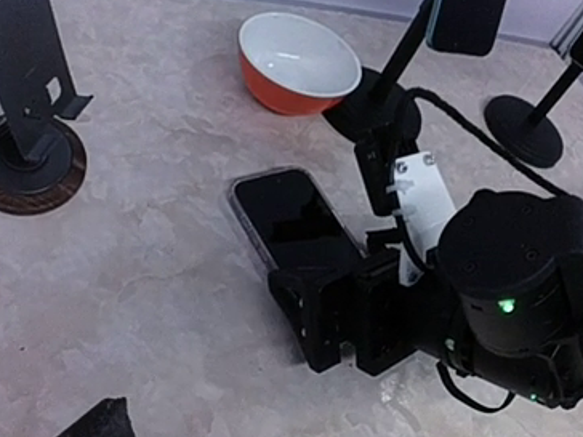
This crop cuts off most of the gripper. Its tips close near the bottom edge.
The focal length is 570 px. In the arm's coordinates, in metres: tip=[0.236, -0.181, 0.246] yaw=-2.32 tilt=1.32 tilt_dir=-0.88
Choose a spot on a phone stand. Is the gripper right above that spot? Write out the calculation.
Phone stand: pixel (37, 152)
Spot straight below the gripper: below the picture
Offset right in the picture ≈ -0.139 m
Offset up in the picture ≈ 0.198 m
Picture right, in the arm's axes = (cos(yaw), sin(yaw)) = (cos(-2.32), sin(-2.32)) = (-0.681, -0.732)
Picture up, in the arm's axes = (-sin(yaw), cos(yaw)) = (0.732, -0.681)
Move = offset right · picture right + offset up · picture up = -0.139 · (-0.681, -0.732) + 0.198 · (0.732, -0.681) = (0.240, -0.033) m
New position = tip + move = (0.236, -0.181) + (0.240, -0.033) = (0.476, -0.214) m
Distance to move = √(0.240² + (-0.033)²) = 0.242 m
Lined up (within 0.02 m)? 0.242 ≥ 0.02, so no
